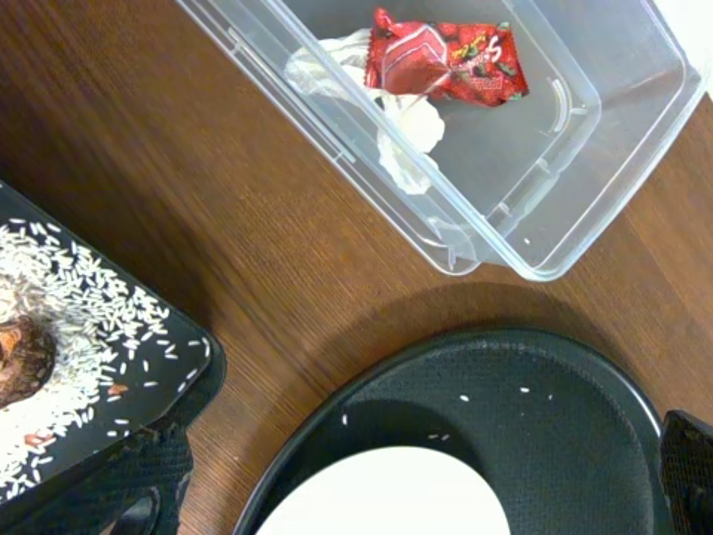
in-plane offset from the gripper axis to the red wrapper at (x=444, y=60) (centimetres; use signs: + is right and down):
(1.0, -5.7)
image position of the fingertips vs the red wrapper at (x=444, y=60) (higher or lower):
lower
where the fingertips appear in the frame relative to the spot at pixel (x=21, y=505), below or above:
above
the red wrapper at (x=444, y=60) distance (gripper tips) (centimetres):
26.5
